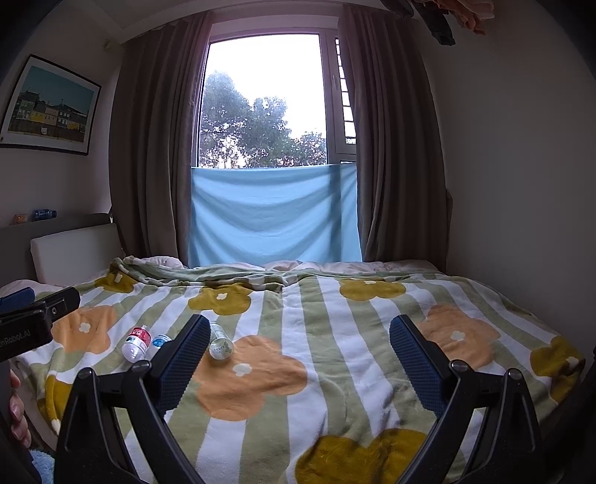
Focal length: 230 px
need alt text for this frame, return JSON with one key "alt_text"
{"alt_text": "Wrist camera view of a bed with a striped floral cover, a few plastic bottles lying on it, and a curtained window behind"}
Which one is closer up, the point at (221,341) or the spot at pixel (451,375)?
the spot at pixel (451,375)
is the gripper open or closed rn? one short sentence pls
The gripper is open, with its jaws spread wide apart.
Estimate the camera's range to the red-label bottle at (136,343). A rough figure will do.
about 40 centimetres
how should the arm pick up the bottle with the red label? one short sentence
Grasp it gently across its body so the plastic doesn't get crushed.
